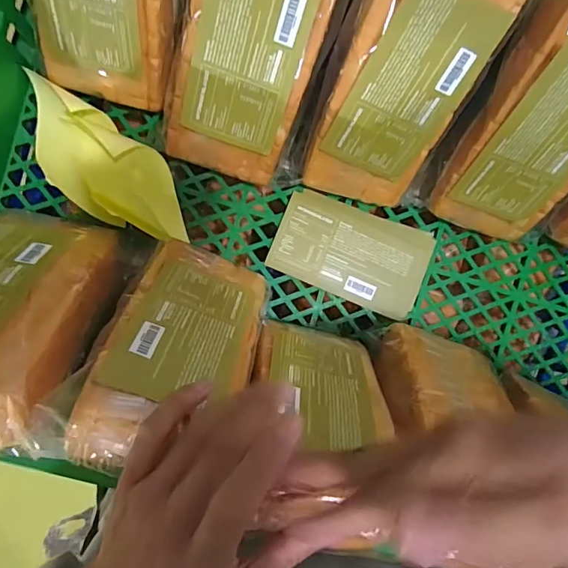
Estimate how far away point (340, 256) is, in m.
0.42
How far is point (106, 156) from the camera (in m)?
0.37
